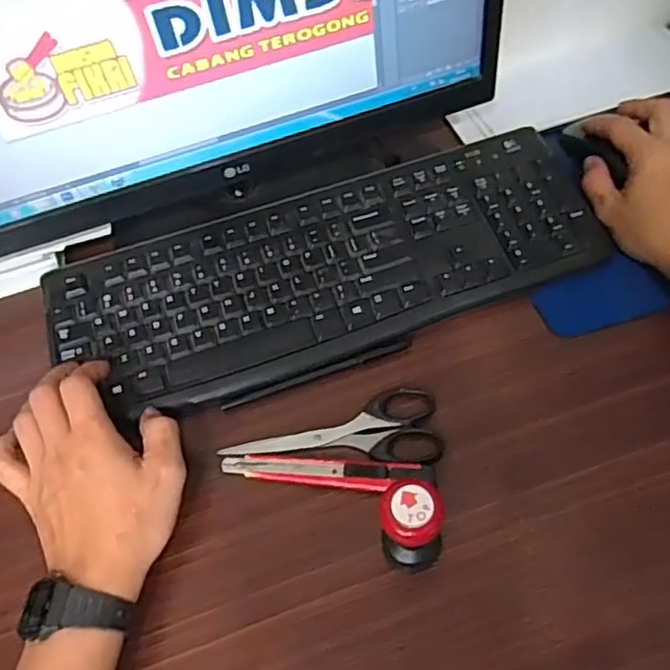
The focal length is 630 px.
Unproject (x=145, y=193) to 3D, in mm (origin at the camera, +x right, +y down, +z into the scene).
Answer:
(-148, -110, 492)

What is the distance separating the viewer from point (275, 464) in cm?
43.6

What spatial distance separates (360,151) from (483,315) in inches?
7.86

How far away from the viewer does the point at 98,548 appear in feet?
1.216

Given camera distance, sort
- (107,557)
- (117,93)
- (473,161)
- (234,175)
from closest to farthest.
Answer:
1. (107,557)
2. (117,93)
3. (234,175)
4. (473,161)

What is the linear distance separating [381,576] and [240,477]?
11.6 centimetres

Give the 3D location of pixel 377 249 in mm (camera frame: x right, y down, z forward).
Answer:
(34, -69, 504)

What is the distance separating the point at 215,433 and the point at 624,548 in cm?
28.5

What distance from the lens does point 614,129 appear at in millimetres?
505

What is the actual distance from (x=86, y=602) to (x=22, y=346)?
280 mm

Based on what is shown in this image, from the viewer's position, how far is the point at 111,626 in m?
0.361

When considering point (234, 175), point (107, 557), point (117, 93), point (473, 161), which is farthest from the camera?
point (473, 161)

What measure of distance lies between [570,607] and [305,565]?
0.540 feet

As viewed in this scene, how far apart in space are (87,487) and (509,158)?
41.9 cm

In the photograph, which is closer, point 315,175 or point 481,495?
point 481,495

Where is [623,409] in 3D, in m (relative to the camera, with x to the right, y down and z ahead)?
(0.205, 0.053, 0.445)

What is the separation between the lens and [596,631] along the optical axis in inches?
14.80

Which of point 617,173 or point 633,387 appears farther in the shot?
point 617,173

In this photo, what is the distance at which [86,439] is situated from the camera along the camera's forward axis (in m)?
0.394

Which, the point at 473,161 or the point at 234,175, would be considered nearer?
the point at 234,175

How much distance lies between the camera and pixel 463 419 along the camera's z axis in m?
0.449

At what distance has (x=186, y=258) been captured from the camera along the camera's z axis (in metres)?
0.514

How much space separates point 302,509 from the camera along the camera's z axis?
41.7 cm
